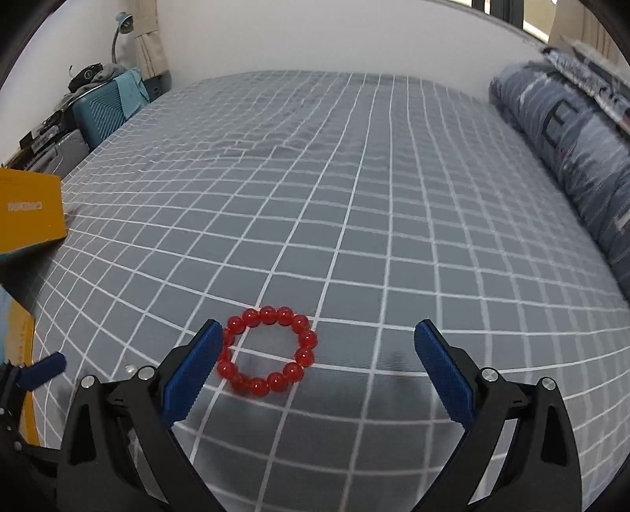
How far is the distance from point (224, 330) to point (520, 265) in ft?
1.05

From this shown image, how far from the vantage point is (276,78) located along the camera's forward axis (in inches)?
26.75

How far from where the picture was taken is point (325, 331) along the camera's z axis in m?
0.18

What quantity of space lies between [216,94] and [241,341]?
33.00 inches

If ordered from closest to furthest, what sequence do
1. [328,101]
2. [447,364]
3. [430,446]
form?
[447,364] → [430,446] → [328,101]

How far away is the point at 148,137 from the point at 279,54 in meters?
0.58

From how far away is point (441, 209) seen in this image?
0.29 metres

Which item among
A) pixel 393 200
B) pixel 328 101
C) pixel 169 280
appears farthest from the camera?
pixel 328 101

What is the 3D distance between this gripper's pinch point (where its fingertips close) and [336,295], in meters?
0.07

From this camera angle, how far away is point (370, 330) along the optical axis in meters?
0.18

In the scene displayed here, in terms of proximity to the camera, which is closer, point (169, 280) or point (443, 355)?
point (443, 355)

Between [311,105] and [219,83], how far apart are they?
1.558ft

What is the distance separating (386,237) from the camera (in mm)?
248

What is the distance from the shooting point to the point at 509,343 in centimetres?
15.8

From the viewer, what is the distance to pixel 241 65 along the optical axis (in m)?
0.73

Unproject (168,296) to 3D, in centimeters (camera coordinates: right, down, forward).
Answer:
(-14.1, 3.7, 19.0)

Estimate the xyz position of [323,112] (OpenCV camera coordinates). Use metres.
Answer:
(0.005, -0.359, 0.527)

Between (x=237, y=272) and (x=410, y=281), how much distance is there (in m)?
0.16

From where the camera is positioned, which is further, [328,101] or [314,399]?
[328,101]

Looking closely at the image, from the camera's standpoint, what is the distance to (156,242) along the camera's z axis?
0.777 feet

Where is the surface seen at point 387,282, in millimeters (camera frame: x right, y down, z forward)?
(58, 22, 207)

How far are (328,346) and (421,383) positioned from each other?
2.88 inches

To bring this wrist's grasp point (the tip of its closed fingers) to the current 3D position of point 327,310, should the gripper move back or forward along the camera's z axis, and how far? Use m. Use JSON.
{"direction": "forward", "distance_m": 0.059}

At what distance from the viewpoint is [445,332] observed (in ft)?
0.56

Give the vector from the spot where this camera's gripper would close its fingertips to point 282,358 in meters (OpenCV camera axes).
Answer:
(-0.029, 0.036, 0.032)

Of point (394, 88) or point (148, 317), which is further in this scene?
point (394, 88)

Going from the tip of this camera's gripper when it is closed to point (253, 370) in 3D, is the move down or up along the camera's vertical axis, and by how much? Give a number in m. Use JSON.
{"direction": "down", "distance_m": 0.044}
